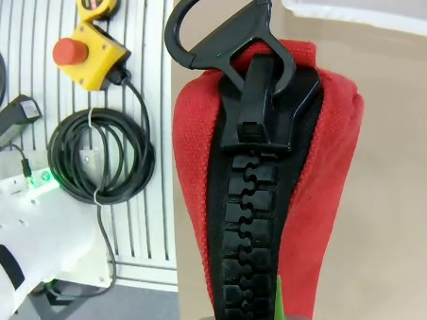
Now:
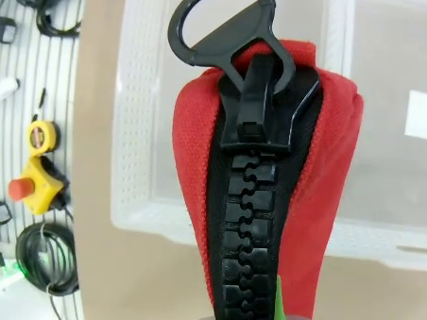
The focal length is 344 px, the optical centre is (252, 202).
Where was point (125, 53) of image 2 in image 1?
out of view
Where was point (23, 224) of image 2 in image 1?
[57, 120]
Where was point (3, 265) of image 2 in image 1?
[29, 176]
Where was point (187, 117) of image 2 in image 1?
on the gripper
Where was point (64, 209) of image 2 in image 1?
[124, 83]
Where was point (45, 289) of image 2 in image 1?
[92, 196]
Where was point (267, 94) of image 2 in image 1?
on the gripper
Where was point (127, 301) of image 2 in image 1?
hidden
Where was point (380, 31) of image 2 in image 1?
out of view
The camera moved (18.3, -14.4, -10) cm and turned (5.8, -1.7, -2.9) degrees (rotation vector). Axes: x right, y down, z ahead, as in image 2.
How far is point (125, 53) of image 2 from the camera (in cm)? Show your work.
In image 1: out of view, so can't triangulate
Depth ≈ 30.4 cm
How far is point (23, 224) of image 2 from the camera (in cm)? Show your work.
In image 1: (57, 120)
Lens distortion: too large to triangulate
Depth ≈ 60.9 cm
